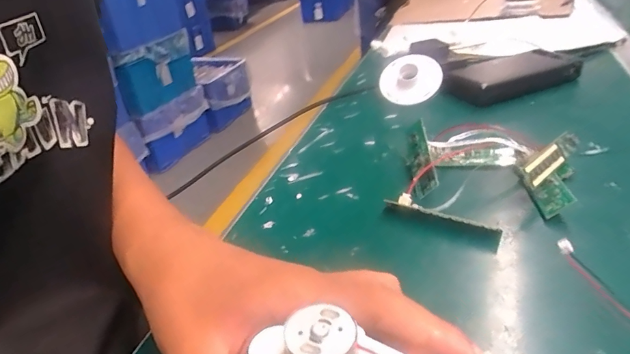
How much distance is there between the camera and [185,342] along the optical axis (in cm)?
18.8

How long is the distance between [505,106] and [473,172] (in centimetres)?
11.6

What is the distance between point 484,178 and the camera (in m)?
0.35

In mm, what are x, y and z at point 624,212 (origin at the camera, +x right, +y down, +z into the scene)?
(216, 25, 301)

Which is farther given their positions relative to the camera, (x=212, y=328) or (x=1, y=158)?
(x=1, y=158)

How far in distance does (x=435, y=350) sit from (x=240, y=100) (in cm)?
233.4

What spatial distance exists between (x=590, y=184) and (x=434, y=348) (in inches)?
9.12

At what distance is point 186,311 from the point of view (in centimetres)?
19.5

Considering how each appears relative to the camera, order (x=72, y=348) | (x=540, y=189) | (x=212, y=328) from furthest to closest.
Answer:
(x=540, y=189)
(x=72, y=348)
(x=212, y=328)

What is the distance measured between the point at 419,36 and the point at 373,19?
1.16 metres

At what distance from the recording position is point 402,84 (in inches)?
20.07

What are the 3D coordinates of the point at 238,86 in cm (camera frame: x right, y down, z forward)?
(-41.0, -48.7, 233.1)

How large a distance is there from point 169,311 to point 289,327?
82 millimetres

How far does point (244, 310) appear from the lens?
18.7cm

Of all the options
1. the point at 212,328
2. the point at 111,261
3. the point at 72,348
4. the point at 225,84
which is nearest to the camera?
the point at 212,328

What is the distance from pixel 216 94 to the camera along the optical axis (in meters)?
2.35

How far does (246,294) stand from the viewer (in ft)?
0.62

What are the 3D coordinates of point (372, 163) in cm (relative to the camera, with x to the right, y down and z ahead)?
(5.2, -1.2, 39.8)

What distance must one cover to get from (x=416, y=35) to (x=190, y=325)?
2.980ft

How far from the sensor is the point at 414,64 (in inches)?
19.66

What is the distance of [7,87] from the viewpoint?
0.20 meters

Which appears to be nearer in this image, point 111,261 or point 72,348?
point 72,348

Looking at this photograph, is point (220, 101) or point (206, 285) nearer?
point (206, 285)
